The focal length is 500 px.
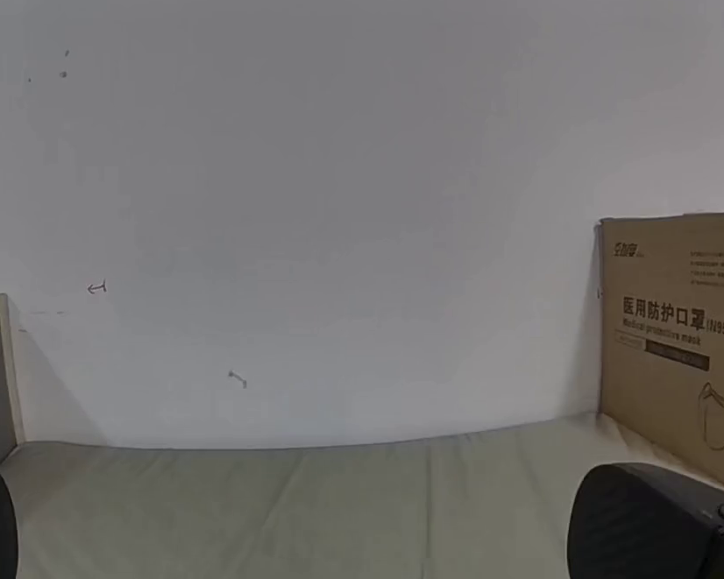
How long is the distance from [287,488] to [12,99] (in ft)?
3.771

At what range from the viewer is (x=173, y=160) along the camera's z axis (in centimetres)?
106.4

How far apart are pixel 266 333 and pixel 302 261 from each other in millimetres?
187

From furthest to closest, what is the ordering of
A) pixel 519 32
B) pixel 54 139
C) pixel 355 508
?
pixel 519 32 → pixel 54 139 → pixel 355 508

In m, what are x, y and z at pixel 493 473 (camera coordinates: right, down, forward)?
(0.270, 0.374, 0.957)

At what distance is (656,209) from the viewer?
48.51 inches

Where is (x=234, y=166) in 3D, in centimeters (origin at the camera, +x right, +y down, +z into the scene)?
(-29.0, -27.9, 108.4)

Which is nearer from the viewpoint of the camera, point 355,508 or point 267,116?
point 355,508

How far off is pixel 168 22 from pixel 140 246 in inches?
22.13

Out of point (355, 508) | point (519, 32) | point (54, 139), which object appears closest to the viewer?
point (355, 508)

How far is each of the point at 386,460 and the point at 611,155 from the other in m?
0.949

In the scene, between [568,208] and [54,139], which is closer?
[54,139]

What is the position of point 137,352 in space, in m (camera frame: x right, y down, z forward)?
(-0.527, 0.161, 1.095)

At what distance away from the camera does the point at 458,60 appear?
112.5 cm

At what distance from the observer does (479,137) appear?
114.9cm

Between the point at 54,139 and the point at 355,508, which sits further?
the point at 54,139

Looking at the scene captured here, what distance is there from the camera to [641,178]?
1217 mm

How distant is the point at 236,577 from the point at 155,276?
707 mm

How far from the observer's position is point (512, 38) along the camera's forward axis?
1137 mm

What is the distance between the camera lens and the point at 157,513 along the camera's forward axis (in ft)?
2.607

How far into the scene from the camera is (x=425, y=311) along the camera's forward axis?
1.171 m

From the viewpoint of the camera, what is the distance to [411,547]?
28.35 inches

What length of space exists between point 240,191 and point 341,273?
0.981 feet
